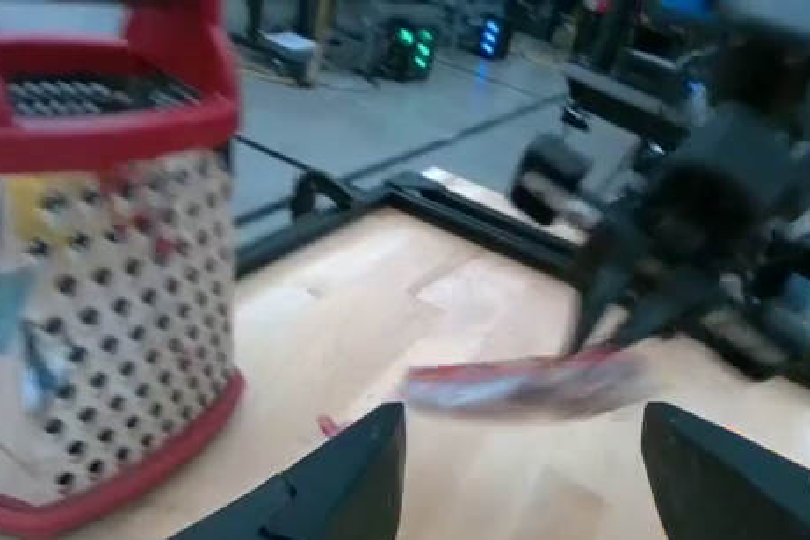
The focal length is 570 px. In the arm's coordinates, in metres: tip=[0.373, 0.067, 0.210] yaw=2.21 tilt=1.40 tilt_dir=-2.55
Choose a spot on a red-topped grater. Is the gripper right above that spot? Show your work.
Red-topped grater: pixel (79, 264)
Going straight down, the gripper lands: below the picture
Offset right in the picture ≈ -0.147 m
Offset up in the picture ≈ 0.107 m
Picture right, in the arm's axes = (cos(yaw), sin(yaw)) = (cos(2.21), sin(2.21)) = (-0.597, 0.803)
Picture up, in the arm's axes = (-sin(yaw), cos(yaw)) = (-0.803, -0.597)
Move = offset right × picture right + offset up × picture up = -0.147 × (-0.597, 0.803) + 0.107 × (-0.803, -0.597) = (0.002, -0.182) m
New position = tip + move = (0.373, 0.067) + (0.002, -0.182) = (0.375, -0.115) m
Length of the move = √(0.002² + (-0.182)²) = 0.182 m
Lined up (within 0.02 m)? 0.182 ≥ 0.02, so no
